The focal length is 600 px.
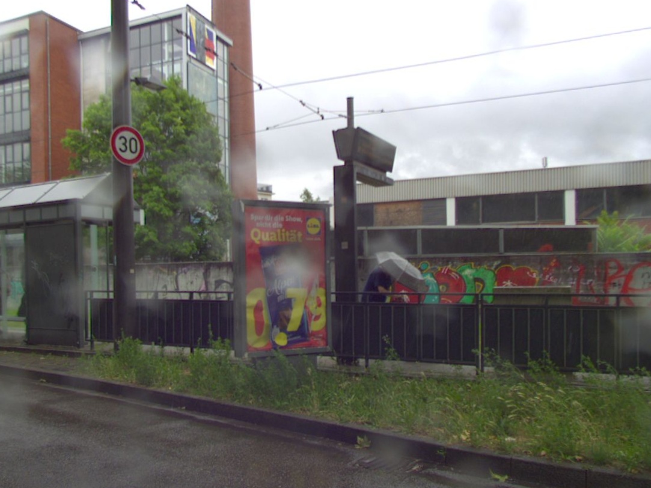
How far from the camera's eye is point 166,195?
31.7 metres

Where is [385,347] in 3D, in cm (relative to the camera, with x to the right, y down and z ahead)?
(76, 129, 780)

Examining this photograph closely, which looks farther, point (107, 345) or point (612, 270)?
point (612, 270)

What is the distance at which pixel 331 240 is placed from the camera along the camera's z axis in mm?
7683

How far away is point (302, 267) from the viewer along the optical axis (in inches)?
296

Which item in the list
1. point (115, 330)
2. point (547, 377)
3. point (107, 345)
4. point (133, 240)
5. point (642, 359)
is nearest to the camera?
point (547, 377)

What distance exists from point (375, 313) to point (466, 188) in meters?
16.6

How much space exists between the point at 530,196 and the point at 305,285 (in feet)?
56.8

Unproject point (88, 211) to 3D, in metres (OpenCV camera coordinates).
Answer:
(-4.26, -0.57, 10.39)

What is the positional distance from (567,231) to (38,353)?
15.3m

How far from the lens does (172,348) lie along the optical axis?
861cm

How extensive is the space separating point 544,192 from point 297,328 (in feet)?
57.7

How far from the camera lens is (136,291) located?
21.5 meters

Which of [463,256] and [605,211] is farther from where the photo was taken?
[605,211]

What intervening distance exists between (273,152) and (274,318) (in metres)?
1.94

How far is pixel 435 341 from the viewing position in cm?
757

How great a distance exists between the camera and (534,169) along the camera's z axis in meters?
22.8

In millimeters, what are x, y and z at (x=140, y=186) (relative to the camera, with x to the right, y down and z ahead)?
(-9944, -3054, 31462)

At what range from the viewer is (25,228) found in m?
13.1

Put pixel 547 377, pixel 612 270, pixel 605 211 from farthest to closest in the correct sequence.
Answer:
pixel 605 211 > pixel 612 270 > pixel 547 377

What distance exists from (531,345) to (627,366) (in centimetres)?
96

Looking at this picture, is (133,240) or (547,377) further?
(133,240)

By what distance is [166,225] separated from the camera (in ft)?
102
